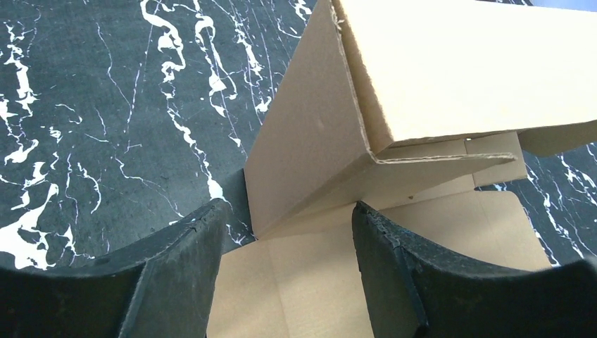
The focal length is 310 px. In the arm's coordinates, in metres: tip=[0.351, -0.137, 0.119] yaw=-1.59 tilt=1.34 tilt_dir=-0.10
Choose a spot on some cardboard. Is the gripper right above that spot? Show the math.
Cardboard: at (376, 102)
Where the gripper would land: (288, 208)
Offset right in the image ≈ 0.002 m
Offset up in the image ≈ 0.008 m
Image right, in the arm's axes = (cos(yaw), sin(yaw)) = (cos(-1.59), sin(-1.59)) = (-0.019, -1.000)
Image up, in the arm's axes = (-sin(yaw), cos(yaw)) = (1.000, -0.019)
Move = offset right · image right + offset up · image up = 0.002 · (-0.019, -1.000) + 0.008 · (1.000, -0.019) = (0.008, -0.002) m
Target = tip + move = (0.351, -0.137) + (0.008, -0.002) = (0.359, -0.139) m
Length of the move = √(0.008² + (-0.002)²) = 0.008 m
Lined up (within 0.02 m)? 0.008 < 0.02, so yes
